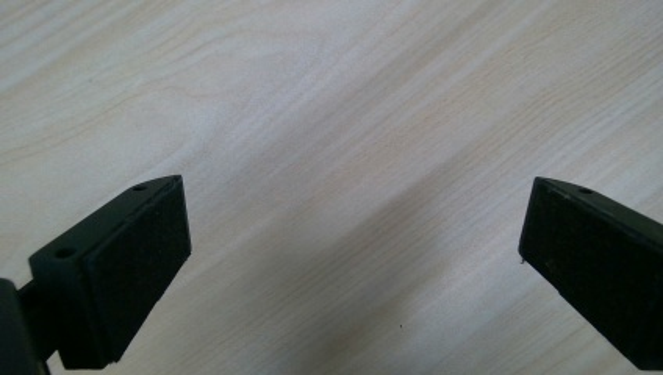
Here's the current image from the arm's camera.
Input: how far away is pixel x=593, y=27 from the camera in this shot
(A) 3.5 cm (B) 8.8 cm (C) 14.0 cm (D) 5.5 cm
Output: (C)
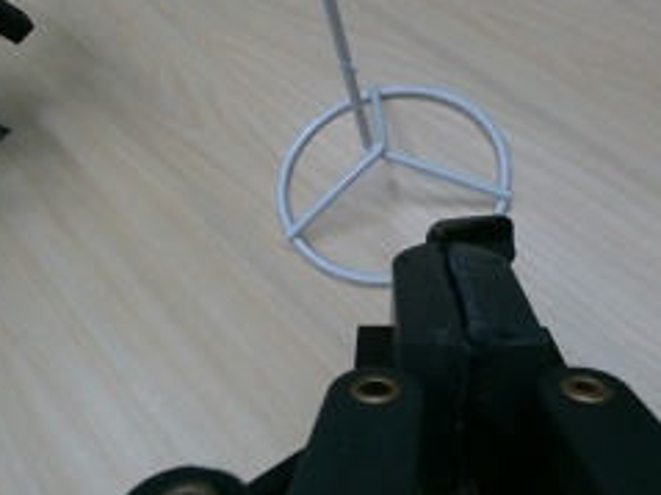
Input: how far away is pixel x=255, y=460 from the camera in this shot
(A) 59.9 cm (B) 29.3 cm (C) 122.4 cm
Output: (B)
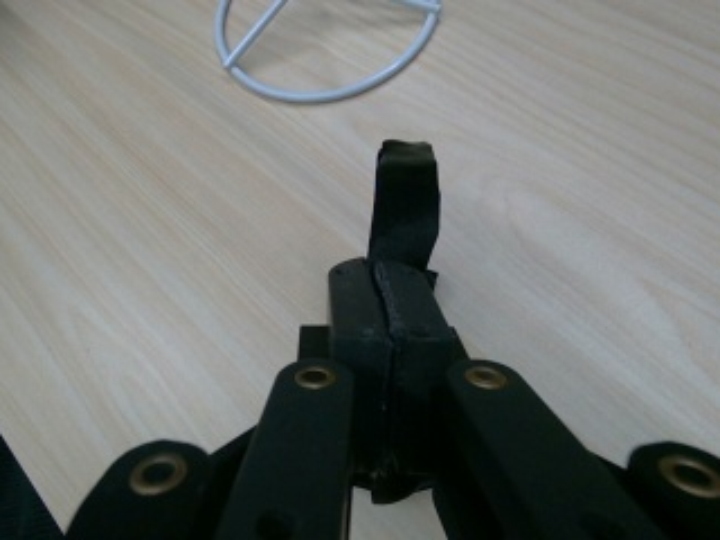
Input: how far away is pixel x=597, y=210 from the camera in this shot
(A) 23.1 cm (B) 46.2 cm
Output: (A)
